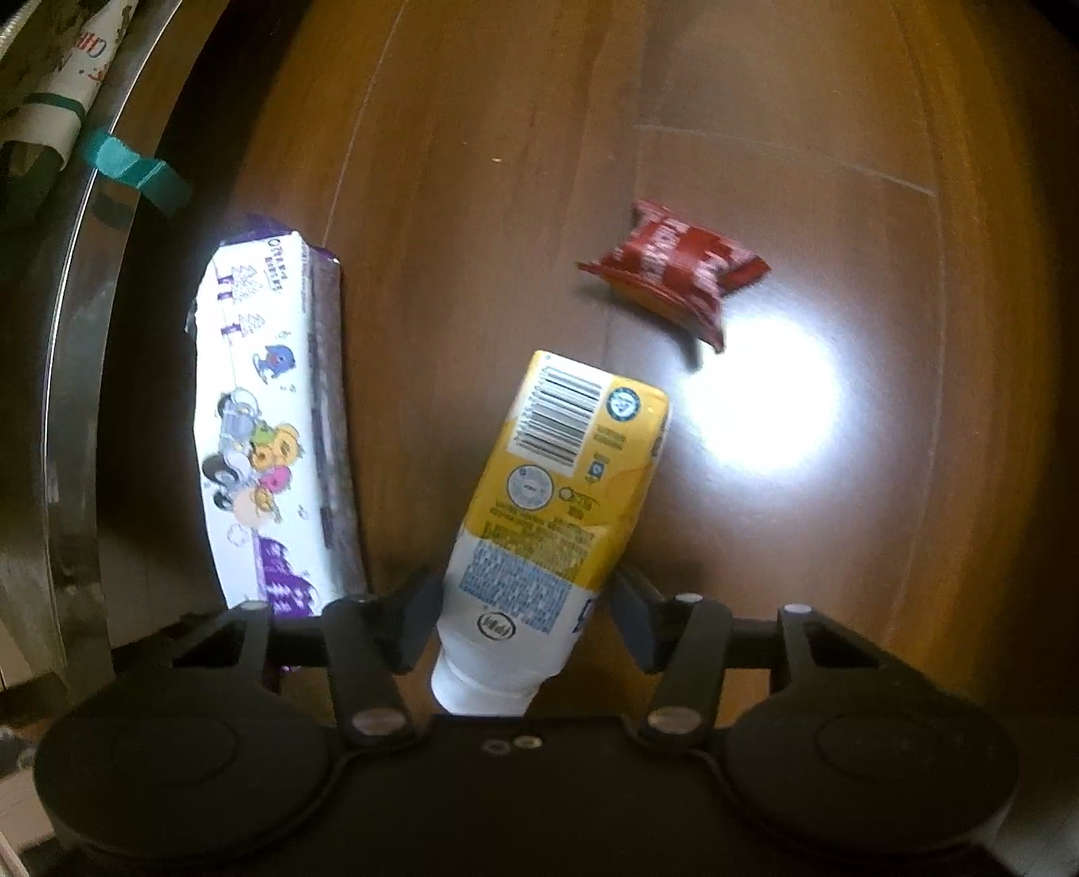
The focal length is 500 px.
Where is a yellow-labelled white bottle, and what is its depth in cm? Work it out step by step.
Pixel: (547, 500)
Edge pixels: (467, 513), (608, 574)
Size in pixels = √((608 - 467)² + (574 - 513)²) = 154 px
Physical size ≈ 4.0 cm
Distance = focal length · physical size / size in pixels = 500 · 4.0 / 154 = 13.0 cm
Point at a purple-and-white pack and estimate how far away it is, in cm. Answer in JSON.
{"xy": [270, 419], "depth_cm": 16.5}
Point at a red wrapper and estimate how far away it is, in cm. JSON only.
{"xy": [675, 264], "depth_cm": 14.6}
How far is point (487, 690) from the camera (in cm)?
12.8
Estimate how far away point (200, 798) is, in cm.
3.5
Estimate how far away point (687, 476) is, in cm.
18.4
